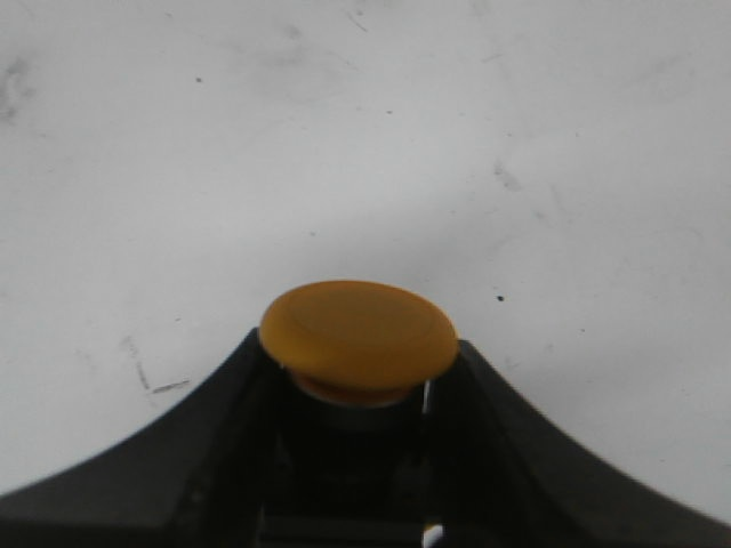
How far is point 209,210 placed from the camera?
0.253 m

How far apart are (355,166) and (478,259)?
0.070m

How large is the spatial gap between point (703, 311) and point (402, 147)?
152 mm

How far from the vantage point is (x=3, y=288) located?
253 millimetres

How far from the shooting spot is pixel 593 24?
25.5 cm

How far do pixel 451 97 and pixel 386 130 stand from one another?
0.108 feet

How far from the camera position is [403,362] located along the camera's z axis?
9.9 centimetres

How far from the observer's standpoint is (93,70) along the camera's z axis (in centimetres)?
25.6

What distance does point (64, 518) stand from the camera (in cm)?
5.4

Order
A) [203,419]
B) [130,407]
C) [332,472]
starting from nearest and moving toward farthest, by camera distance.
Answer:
[203,419] < [332,472] < [130,407]

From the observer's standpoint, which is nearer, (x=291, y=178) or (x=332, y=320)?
(x=332, y=320)

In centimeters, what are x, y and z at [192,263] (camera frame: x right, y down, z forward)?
(-7.8, 0.7, 25.3)

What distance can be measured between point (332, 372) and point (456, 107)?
186mm

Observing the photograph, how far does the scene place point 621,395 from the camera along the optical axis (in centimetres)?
25.0

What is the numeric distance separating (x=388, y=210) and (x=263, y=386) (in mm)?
164

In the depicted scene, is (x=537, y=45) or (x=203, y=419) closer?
(x=203, y=419)

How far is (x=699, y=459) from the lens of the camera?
24.9 centimetres

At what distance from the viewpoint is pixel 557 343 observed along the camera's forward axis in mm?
251

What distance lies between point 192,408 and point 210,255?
0.174 metres

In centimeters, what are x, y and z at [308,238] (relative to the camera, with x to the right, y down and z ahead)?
(-2.6, -0.5, 25.3)

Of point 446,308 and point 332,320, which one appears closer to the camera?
point 332,320

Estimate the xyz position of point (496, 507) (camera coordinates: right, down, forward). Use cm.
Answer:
(1.8, 3.6, 7.9)

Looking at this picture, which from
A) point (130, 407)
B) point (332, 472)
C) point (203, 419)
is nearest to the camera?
point (203, 419)
